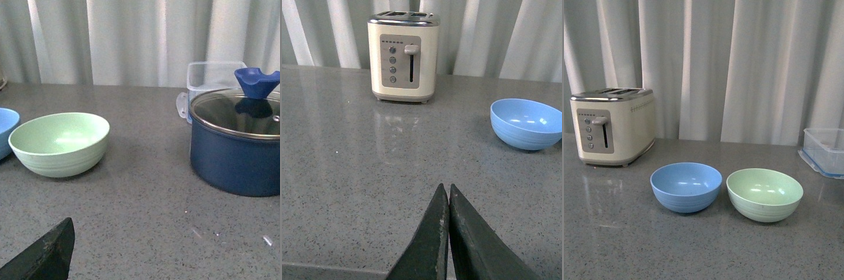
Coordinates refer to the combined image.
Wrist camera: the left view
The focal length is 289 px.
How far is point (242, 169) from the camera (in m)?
0.342
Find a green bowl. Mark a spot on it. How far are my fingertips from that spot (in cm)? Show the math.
Where the fingertips would meet: at (186, 226), depth ≈ 10.0 cm
Green bowl: at (60, 143), depth ≈ 45.7 cm
Ahead = object depth − fingertip depth = 45.7 − 10.0 = 35.7 cm
Right of the fingertips ≈ -17.2 cm
Down from the fingertips ≈ -5.0 cm
Total distance = √(ahead² + right² + down²) = √(35.7² + (-17.2)² + (-5.0)²) = 39.9 cm
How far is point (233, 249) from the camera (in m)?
0.289
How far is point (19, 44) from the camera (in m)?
0.762
